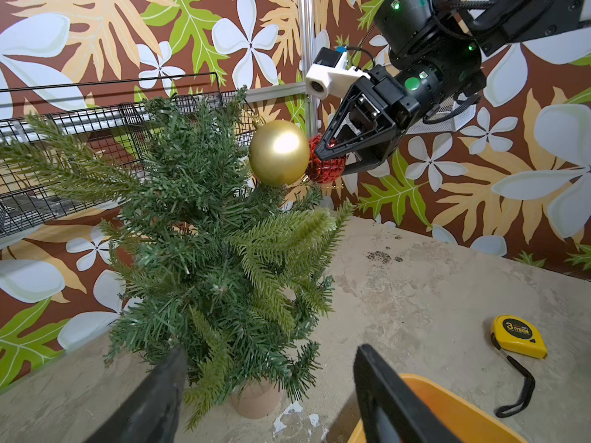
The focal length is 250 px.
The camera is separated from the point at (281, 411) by 358 millimetres.
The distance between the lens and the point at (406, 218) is 812 millimetres.
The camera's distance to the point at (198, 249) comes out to 193 millimetres.
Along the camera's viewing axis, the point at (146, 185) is 195 millimetres out.
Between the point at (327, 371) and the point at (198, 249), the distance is 321 millimetres.
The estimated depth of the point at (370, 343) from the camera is 446 millimetres.
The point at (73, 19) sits 376 millimetres from the camera.
